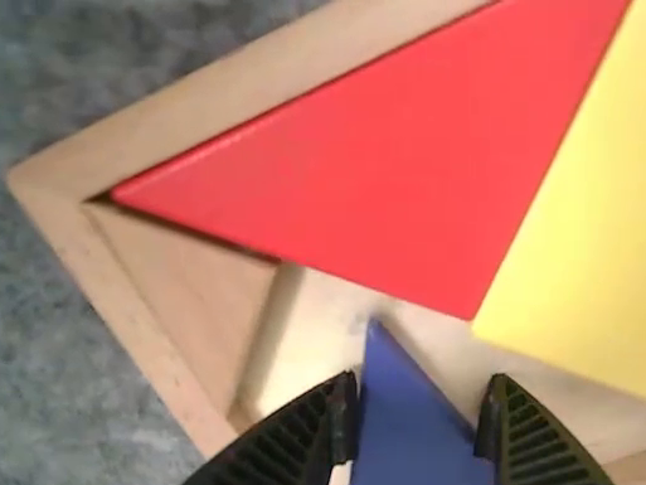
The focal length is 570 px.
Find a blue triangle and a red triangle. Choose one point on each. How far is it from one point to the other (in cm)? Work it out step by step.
Blue triangle: pixel (418, 473), depth ~ 13.3 cm
Red triangle: pixel (393, 179), depth ~ 10.7 cm
Gap in the image plane ~ 6.3 cm
Depth gap = 13.3 - 10.7 = 2.6 cm
Straight-line distance = sqrt(gap in the image plane**2 + depth gap**2) = sqrt(6.3**2 + 2.6**2) = 6.8 cm
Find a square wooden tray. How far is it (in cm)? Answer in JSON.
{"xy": [212, 318], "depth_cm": 11.5}
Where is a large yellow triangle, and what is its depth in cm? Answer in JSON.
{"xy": [611, 289], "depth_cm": 11.9}
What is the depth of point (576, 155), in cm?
10.9
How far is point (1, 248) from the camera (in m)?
0.119
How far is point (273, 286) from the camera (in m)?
0.121
